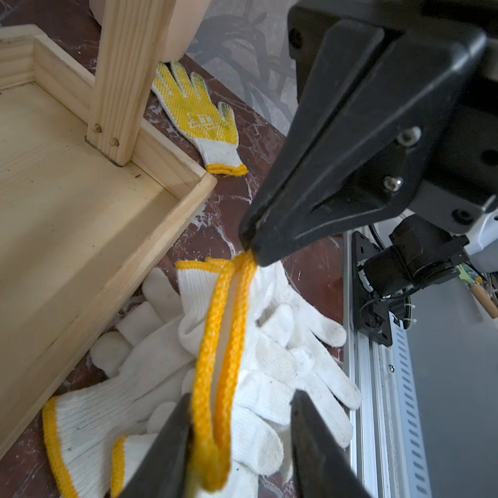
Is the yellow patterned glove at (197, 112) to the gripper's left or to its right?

left

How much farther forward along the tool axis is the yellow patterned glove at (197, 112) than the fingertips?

17.0 in

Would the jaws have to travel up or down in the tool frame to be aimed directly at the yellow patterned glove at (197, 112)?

up

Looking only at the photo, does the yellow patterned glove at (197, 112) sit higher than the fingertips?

yes

